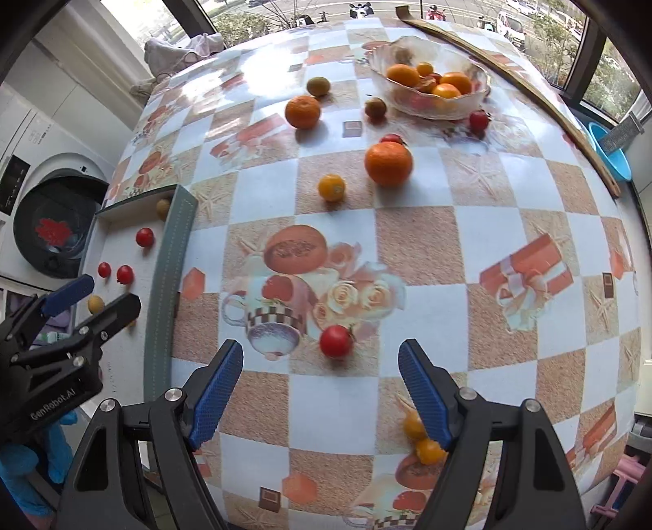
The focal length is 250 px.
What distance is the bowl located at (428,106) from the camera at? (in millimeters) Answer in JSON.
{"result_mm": 167}
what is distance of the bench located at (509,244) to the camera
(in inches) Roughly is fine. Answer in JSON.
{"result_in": 6}
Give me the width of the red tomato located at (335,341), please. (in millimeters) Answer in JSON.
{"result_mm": 23}
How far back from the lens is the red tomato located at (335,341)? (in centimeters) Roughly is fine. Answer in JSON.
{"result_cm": 16}
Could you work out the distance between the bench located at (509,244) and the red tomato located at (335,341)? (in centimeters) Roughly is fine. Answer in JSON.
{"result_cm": 16}
